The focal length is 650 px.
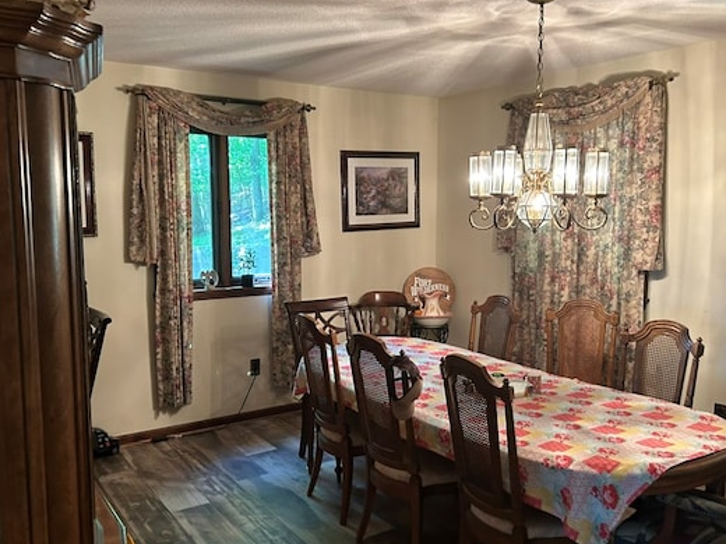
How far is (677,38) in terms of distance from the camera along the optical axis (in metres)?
3.77

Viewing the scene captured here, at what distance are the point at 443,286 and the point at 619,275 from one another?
1689 millimetres

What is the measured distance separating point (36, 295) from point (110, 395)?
367 cm

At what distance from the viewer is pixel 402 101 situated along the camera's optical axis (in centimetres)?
557

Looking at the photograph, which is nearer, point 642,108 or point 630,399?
point 630,399

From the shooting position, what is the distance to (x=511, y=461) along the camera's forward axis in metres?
2.28

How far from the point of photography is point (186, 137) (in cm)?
445

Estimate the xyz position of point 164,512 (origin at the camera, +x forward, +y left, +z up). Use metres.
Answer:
(3.47, 1.07, -1.29)

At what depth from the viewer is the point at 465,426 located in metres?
2.44

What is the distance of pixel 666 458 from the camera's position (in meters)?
2.25

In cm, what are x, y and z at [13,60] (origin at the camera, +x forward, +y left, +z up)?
(96, 52, 31)

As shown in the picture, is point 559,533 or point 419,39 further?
point 419,39

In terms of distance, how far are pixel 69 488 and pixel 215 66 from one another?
3.77 metres

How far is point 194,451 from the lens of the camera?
14.3 ft

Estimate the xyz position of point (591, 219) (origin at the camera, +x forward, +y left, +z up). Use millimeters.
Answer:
(4362, -1531, 351)

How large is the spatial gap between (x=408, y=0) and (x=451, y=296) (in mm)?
3152

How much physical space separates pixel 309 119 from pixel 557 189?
2619mm

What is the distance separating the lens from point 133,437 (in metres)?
4.49

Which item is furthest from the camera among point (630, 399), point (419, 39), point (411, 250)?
point (411, 250)

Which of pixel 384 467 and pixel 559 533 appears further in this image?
pixel 384 467

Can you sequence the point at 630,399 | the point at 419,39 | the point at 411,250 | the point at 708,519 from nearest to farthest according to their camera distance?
the point at 708,519, the point at 630,399, the point at 419,39, the point at 411,250

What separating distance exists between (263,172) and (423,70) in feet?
4.62

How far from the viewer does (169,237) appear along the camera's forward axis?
4372 millimetres
